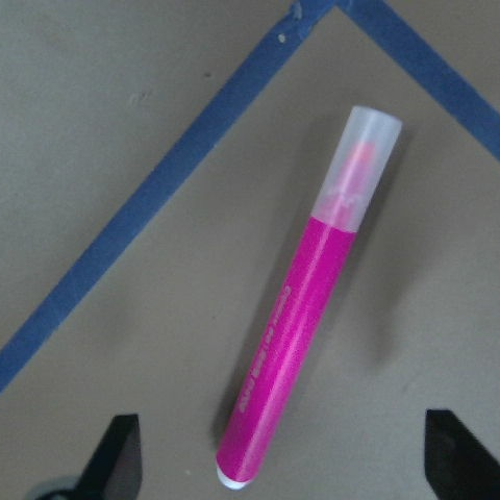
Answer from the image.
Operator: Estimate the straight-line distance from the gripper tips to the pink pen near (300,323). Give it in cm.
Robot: 4 centimetres
